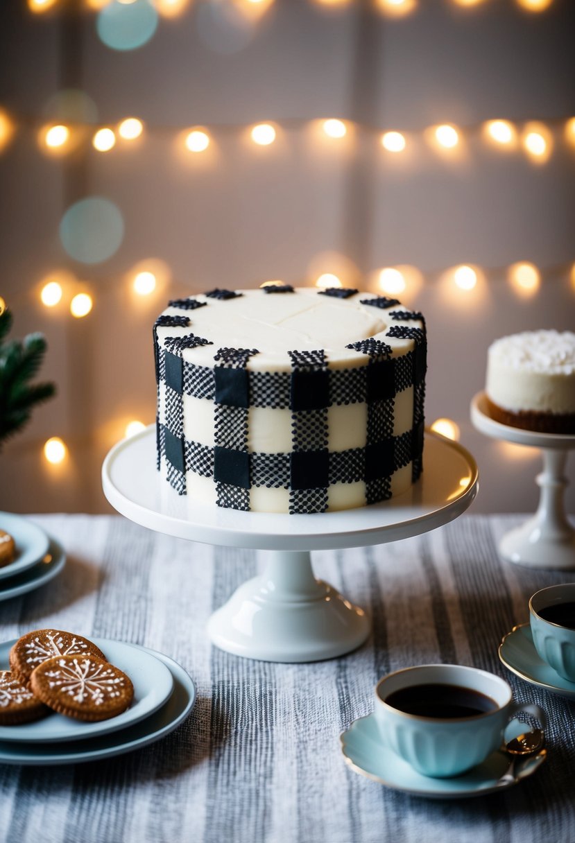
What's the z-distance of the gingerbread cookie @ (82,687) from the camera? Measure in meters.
That's 1.042 m.
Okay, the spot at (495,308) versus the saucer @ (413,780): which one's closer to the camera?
Pretty sure it's the saucer @ (413,780).
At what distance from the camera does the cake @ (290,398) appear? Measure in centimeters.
Close to 110.3 cm.
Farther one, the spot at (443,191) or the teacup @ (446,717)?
It would be the spot at (443,191).
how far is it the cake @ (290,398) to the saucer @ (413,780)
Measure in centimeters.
Looks like 29.7 cm.
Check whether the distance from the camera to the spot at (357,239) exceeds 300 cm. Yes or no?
no
